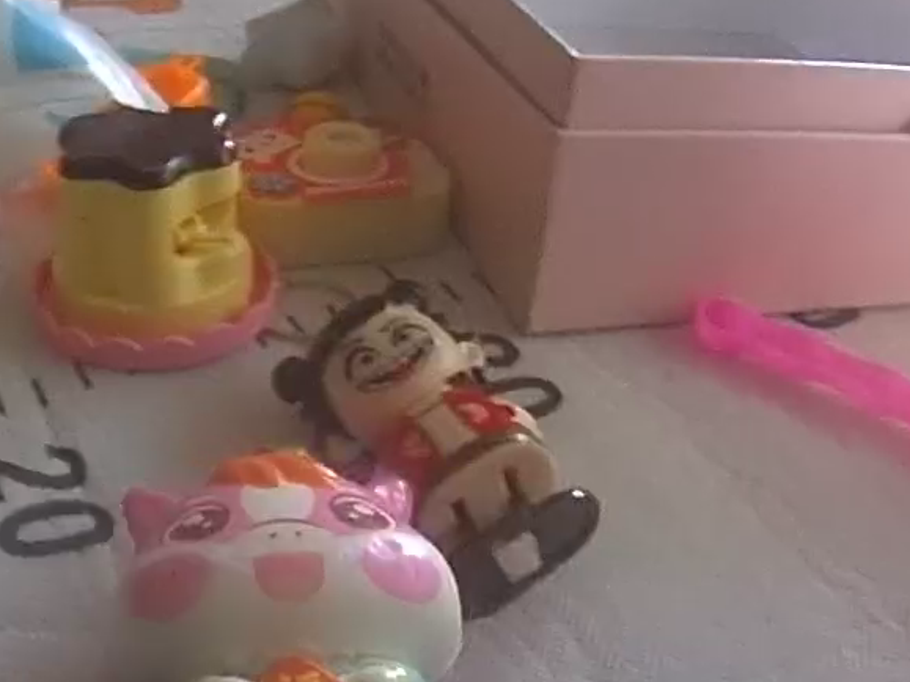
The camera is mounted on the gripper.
Prompt: Relative position in the image: is the yellow stamp toy near (x=153, y=244) right or left of the pink pig toy near (x=296, y=652)?
Response: left

Prompt: The pink pig toy near (x=296, y=652) doesn't move. Which direction in the frame, up or down, does the yellow stamp toy near (x=153, y=244) have to travel to reach it?
Response: down

Prompt: When the open pink box near (x=736, y=102) is moved to the yellow stamp toy near (x=153, y=244), does it go right or left in the photo?
Response: left

Prompt: Is the yellow stamp toy near (x=153, y=244) narrow enough to fit between fingers that open to 2.5 centimeters? True or false?
Response: false

Prompt: Taking the pink pig toy near (x=296, y=652) as the reference, is the open pink box near (x=736, y=102) closer or farther from the camera's point of view?
Response: farther

Prompt: Toward the pink pig toy near (x=296, y=652), does the open pink box near (x=736, y=102) need to move up or down in the image?
Response: down

Prompt: To end up at the pink pig toy near (x=296, y=652), does the yellow stamp toy near (x=153, y=244) have to move farther from the camera or closer to it?
Response: closer

